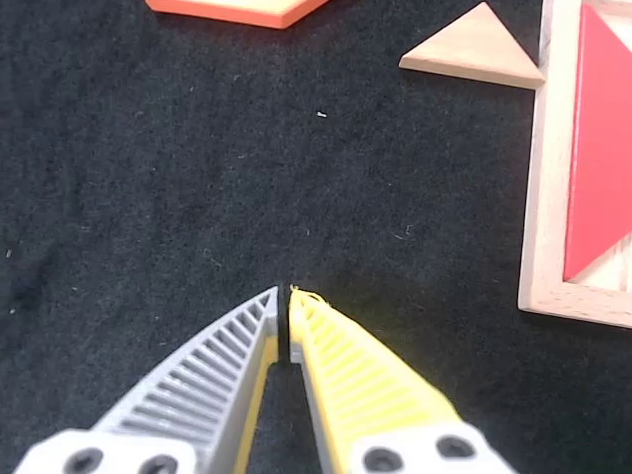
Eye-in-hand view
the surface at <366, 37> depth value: 16.3 centimeters
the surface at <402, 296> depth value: 15.0 centimeters
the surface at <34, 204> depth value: 15.5 centimeters
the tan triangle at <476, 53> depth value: 15.9 centimeters
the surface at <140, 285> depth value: 15.1 centimeters
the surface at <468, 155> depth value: 15.6 centimeters
